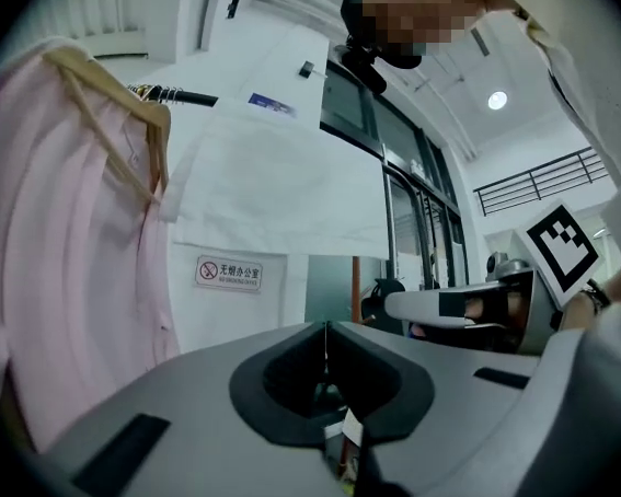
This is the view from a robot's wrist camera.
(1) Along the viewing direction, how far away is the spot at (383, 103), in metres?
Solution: That's 2.36 meters.
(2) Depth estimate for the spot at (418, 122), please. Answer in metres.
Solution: It's 2.58 meters away.
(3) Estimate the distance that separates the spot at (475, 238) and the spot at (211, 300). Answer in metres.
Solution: Best guess: 4.07 meters.
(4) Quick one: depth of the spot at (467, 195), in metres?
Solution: 2.59 meters from the camera.
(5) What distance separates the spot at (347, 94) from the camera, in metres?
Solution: About 1.94 meters.
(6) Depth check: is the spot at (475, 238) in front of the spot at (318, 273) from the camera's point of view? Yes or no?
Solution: no
